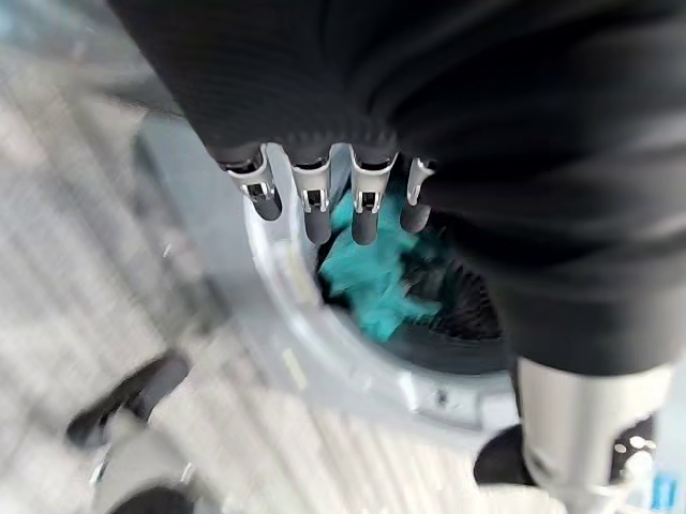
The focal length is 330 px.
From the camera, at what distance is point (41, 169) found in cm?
41.8

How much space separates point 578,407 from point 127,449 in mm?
458

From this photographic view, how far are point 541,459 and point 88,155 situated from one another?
0.585m

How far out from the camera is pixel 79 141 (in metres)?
0.445

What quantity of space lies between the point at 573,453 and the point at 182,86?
159 millimetres

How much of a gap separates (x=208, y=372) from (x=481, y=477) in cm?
53.7

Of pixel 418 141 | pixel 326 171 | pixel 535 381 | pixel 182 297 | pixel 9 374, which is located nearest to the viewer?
pixel 418 141

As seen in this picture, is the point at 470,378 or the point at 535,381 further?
the point at 470,378

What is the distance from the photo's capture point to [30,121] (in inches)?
16.12

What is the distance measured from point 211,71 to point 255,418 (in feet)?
2.308

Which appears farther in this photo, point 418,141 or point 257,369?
point 257,369

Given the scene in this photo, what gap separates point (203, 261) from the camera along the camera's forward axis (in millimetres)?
566

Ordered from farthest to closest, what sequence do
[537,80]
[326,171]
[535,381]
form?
[326,171] → [535,381] → [537,80]

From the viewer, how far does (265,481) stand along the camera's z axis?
0.694m

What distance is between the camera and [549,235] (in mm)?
63

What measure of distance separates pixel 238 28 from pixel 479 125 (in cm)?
4.3

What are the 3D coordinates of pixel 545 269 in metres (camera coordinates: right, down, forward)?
(0.038, -0.001, 0.066)

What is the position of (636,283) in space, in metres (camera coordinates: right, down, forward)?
(0.053, 0.001, 0.062)

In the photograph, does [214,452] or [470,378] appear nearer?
[470,378]

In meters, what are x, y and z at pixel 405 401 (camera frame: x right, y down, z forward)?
(0.080, 0.185, 0.493)

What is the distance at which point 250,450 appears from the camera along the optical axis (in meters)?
0.664

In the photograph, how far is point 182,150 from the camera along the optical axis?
0.491m

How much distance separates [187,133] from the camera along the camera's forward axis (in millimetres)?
467
